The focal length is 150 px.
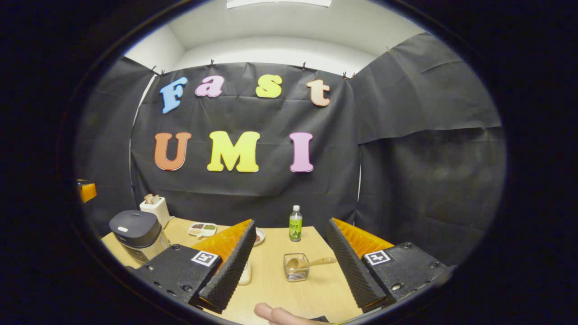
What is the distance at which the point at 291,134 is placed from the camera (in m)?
0.961

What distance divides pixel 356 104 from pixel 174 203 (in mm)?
1610

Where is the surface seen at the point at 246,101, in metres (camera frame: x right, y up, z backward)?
(-0.285, 0.505, -0.897)

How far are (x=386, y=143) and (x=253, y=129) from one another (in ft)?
2.838

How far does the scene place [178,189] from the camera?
0.769 meters

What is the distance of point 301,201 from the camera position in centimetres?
96.7

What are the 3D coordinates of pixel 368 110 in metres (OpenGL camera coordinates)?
(0.575, 0.443, -0.850)

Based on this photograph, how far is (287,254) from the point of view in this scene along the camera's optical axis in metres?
0.405

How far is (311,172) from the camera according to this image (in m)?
0.983

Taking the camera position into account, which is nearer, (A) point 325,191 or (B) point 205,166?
(B) point 205,166

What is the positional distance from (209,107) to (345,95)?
106.6 centimetres

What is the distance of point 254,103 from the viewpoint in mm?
912

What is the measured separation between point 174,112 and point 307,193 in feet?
3.901

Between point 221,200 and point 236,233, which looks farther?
point 221,200

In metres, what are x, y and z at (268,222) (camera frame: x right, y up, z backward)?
(-0.137, -0.447, -0.940)

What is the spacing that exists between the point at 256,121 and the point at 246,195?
0.566 m

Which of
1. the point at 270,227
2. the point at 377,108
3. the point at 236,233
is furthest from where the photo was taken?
the point at 270,227

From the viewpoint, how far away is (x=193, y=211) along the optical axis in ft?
2.622

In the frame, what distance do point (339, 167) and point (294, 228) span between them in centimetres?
59.4

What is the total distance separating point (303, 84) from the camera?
3.246 ft

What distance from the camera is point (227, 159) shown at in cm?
88.7

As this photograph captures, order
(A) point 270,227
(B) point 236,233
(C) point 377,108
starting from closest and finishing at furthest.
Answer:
(B) point 236,233 → (C) point 377,108 → (A) point 270,227

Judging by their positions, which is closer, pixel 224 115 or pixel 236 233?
pixel 236 233
